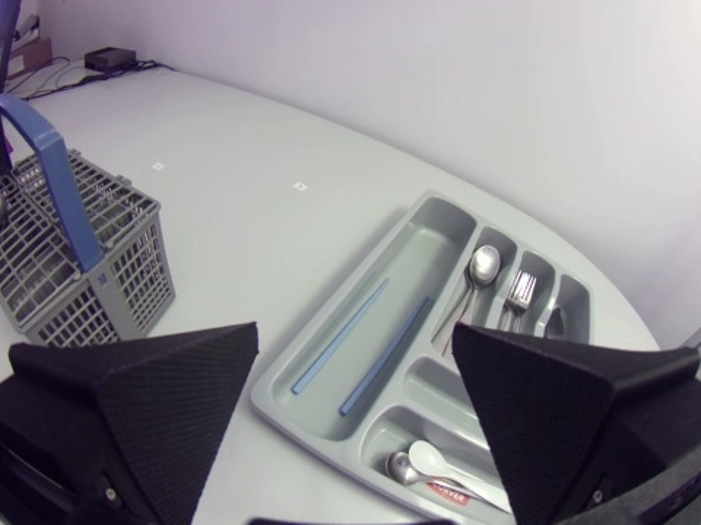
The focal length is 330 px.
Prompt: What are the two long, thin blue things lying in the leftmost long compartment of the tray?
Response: A pair of chopsticks

Prompt: Depth of the basket seen at (88, 277) from the viewer? (in centimeters) Number only.
Response: 16.5

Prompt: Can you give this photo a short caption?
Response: A robot gripper reaches over a grey cutlery tray on a white table, with a slatted basket nearby.

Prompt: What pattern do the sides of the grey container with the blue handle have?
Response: They have an open grid of small rectangular holes.

Prompt: Could you estimate how far the point seen at (526, 289) is from the camera? (in centimeters) Number only.
Response: 40.8

